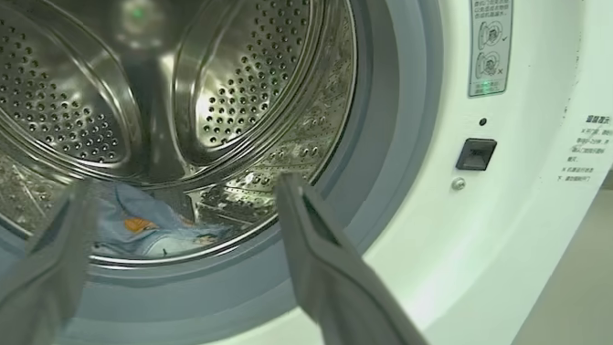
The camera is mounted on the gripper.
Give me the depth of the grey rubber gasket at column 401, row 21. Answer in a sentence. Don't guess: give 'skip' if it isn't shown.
The depth at the grey rubber gasket at column 401, row 21 is 248 mm.
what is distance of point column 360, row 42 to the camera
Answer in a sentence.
In this image, the depth of point column 360, row 42 is roughly 288 mm.
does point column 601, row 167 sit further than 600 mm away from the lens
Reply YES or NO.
NO
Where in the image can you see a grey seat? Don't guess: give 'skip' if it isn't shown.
skip
